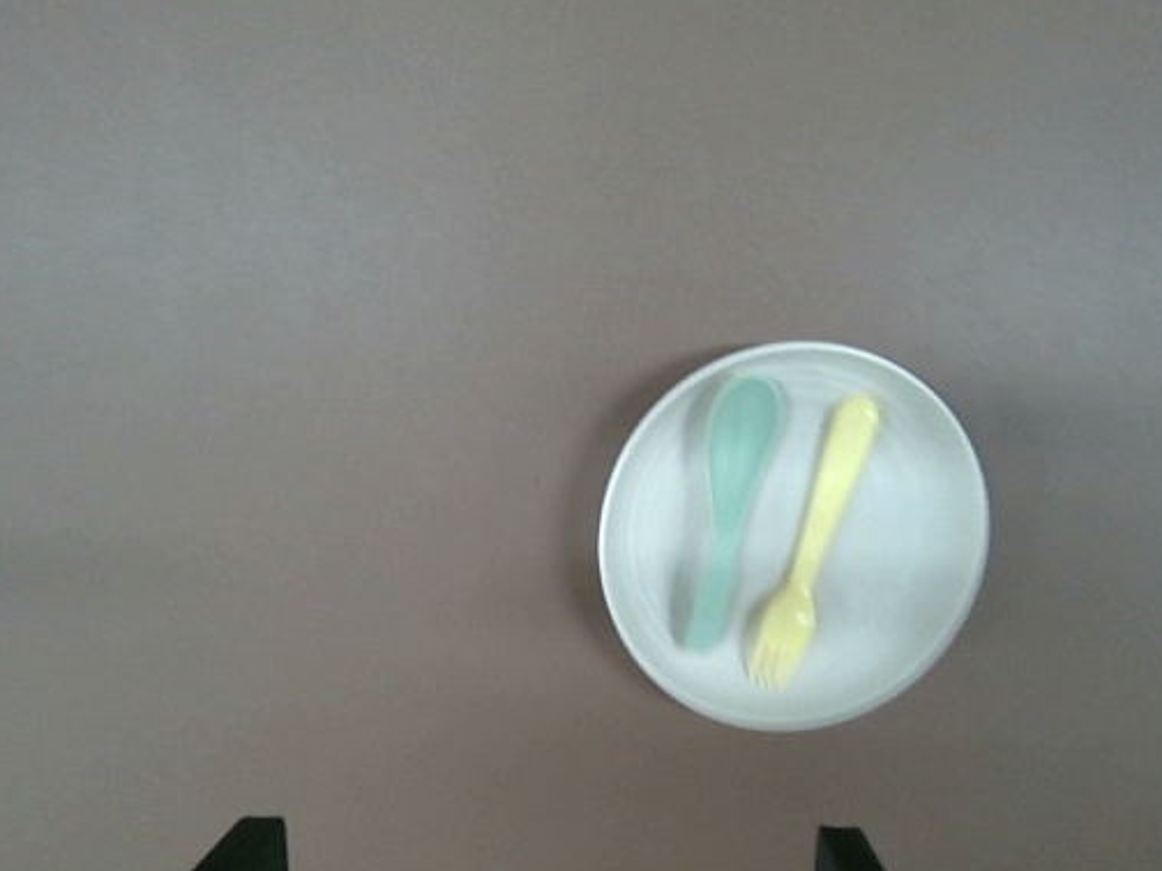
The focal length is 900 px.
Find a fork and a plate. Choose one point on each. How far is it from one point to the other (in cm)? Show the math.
Fork: pixel (789, 620), depth ≈ 47.6 cm
Plate: pixel (907, 561), depth ≈ 48.2 cm
Gap across the image ≈ 7.2 cm
Depth gap = 48.2 - 47.6 = 0.6 cm
Total distance = √(gap across the image² + depth gap²) = √(7.2² + 0.6²) = 7.2 cm
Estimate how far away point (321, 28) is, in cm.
40.2
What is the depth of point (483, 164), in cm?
42.1
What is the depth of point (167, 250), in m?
0.419
